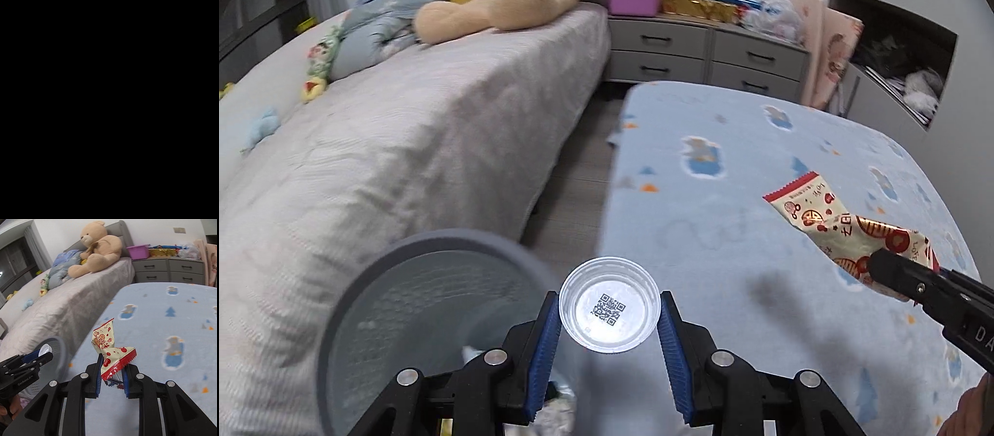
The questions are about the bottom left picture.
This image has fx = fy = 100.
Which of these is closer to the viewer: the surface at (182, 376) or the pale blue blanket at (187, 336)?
That's the surface at (182, 376).
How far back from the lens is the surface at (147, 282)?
Approximately 119.3 centimetres.
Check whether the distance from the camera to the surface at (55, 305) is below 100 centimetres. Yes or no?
yes
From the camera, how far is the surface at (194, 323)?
Estimated at 21.2 centimetres.
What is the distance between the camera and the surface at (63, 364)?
Approximately 25.2 centimetres.
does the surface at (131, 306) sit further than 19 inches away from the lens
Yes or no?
no
